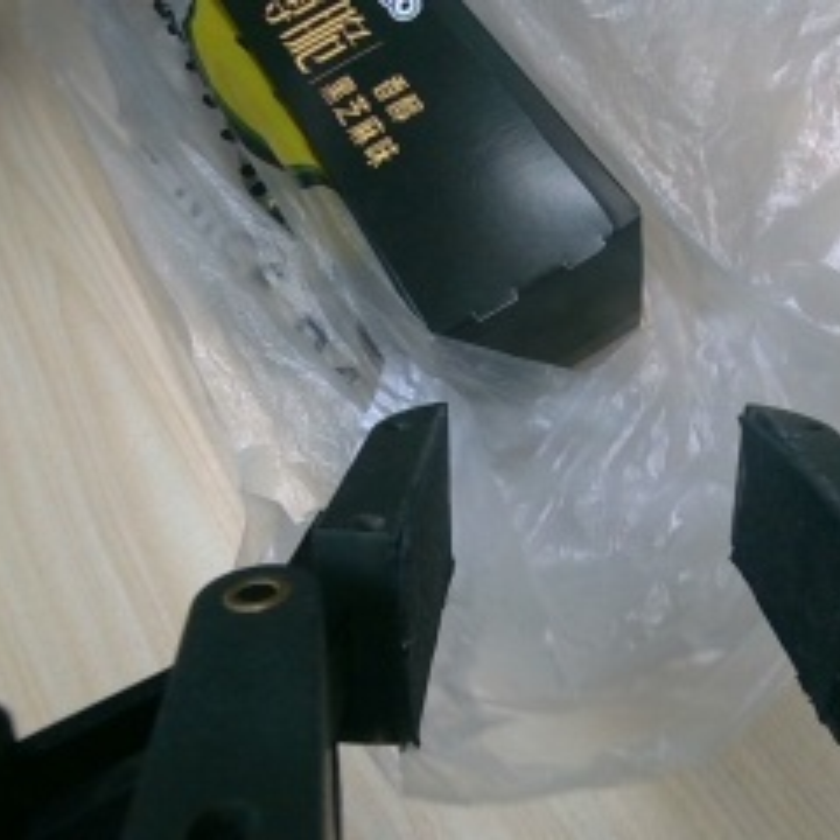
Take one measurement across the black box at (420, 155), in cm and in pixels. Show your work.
Real size ≈ 5.4 cm
Edges: (358, 219), (513, 62)
Size in the image = sqrt((513 - 358)^2 + (219 - 62)^2) = 221 px
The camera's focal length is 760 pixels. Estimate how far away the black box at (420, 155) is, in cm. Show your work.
Depth = focal length * real size / size in the image = 760 * 5.4 / 221 = 18.6 cm
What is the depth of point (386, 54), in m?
0.191
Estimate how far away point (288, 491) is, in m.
0.207
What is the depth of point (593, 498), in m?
0.186
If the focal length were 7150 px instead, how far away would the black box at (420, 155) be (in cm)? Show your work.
Depth = focal length * real size / size in the image = 7150 * 5.4 / 221 = 174.7 cm
